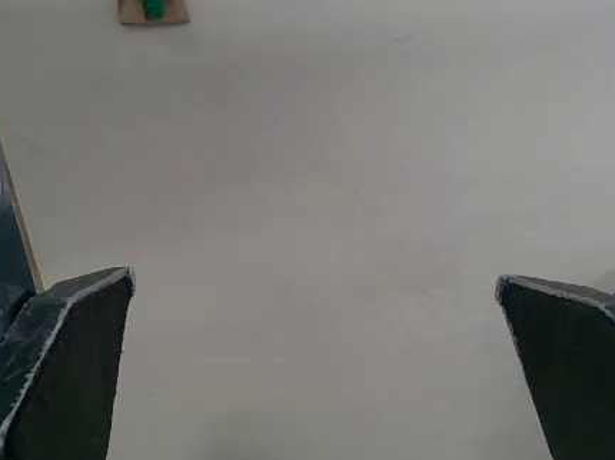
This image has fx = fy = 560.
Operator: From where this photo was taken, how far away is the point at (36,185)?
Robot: 0.189 m
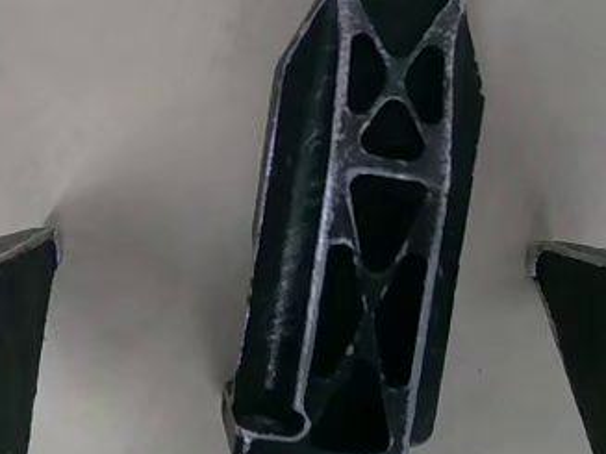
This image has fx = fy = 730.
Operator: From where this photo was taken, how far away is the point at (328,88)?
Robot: 0.084 m
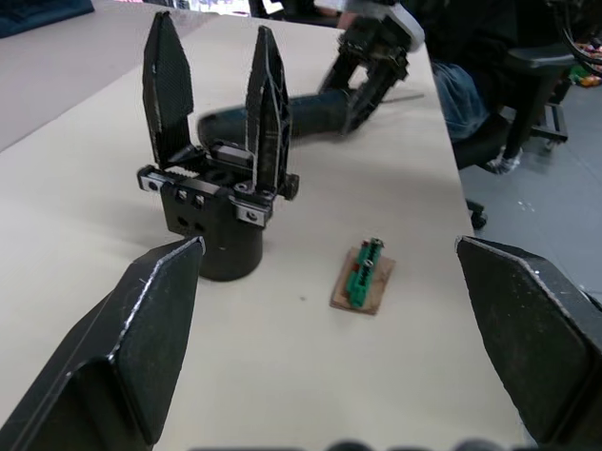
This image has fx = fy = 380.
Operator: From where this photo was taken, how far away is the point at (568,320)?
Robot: 0.063 m
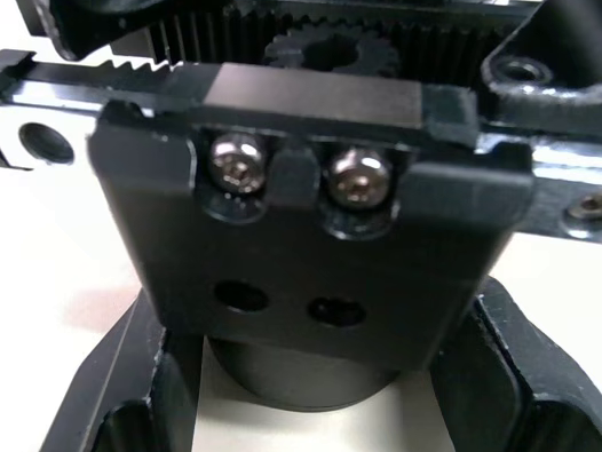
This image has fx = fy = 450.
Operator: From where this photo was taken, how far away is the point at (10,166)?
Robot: 0.059 m
